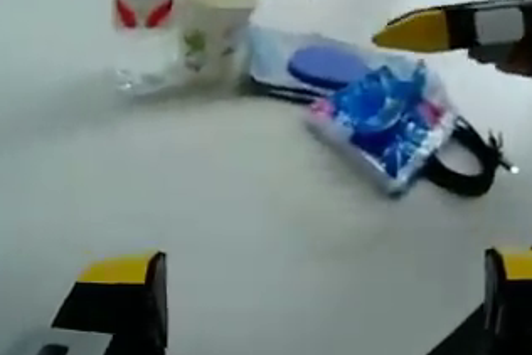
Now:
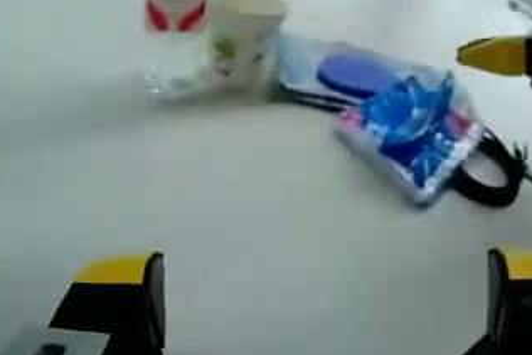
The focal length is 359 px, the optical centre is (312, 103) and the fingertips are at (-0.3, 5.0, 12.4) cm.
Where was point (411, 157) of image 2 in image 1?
[383, 147]
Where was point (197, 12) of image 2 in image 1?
[165, 8]
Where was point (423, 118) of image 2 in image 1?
[395, 108]
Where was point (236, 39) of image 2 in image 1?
[206, 33]
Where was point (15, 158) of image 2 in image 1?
out of view
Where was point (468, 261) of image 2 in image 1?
[444, 250]
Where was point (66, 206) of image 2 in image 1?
[47, 203]
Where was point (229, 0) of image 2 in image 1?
out of view
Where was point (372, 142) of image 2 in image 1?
[343, 132]
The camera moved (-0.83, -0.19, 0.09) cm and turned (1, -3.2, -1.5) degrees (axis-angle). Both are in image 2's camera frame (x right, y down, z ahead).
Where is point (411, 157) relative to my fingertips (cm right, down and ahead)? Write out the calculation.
Same point in image 1: (383, 147)
Lens distortion: small
With the camera's turn undone = (383, 147) rotated by (-1, 3.2, 1.5) degrees = (403, 156)
Shift in x = 403 - 411 = -8 px, too small to triangulate
Depth ≈ 28.7 cm
Right of the camera ≈ 8.1 cm
Down from the camera ≈ 4.4 cm
Offset = (right, down, depth) - fingertips = (8.1, 4.4, 28.7) - (-0.3, 5.0, 12.4) = (8.4, -0.6, 16.3) cm
Between the fingers? no
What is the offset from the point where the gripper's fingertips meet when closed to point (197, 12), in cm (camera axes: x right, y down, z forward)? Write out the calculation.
Same point in image 1: (165, 8)
Lens distortion: too large to triangulate
Depth ≈ 25.6 cm
Right of the camera ≈ -8.7 cm
Down from the camera ≈ -6.9 cm
Offset = (right, down, depth) - fingertips = (-8.7, -6.9, 25.6) - (-0.3, 5.0, 12.4) = (-8.4, -11.9, 13.2) cm
Between the fingers? no
